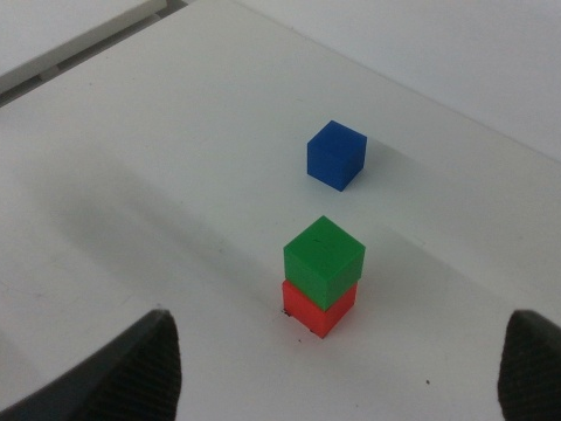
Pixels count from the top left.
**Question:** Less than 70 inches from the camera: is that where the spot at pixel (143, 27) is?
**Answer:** yes

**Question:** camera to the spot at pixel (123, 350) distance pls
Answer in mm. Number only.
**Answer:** 96

